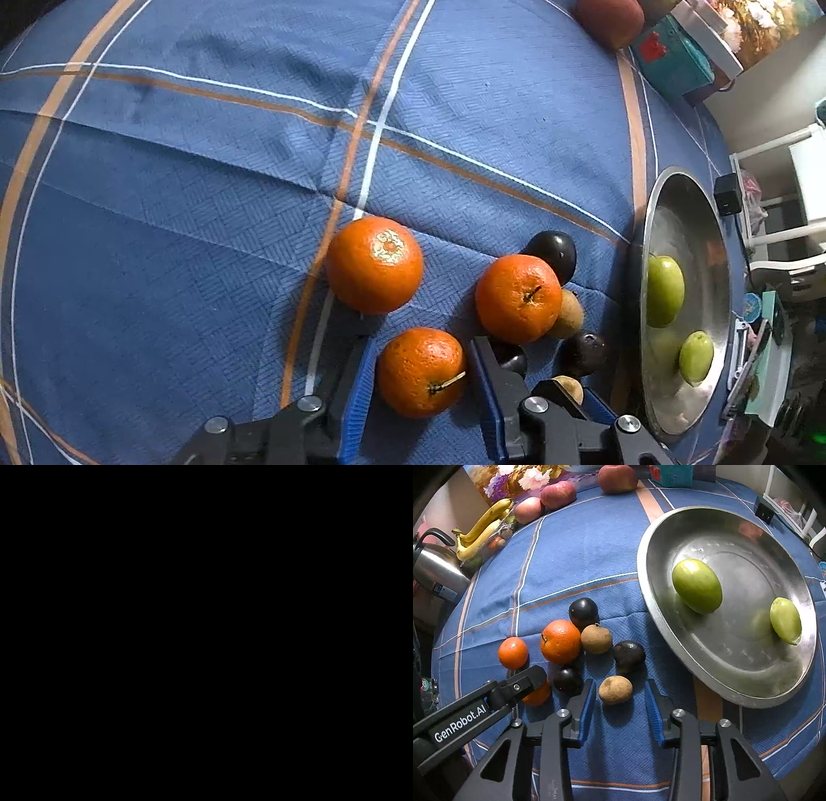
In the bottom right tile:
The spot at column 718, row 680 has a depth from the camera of 8.9cm.
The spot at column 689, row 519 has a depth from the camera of 13.4cm.
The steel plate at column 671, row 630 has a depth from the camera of 10.4cm.
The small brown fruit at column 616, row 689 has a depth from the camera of 11.3cm.
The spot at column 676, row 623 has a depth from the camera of 12.6cm.
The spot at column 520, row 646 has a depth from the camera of 14.3cm.
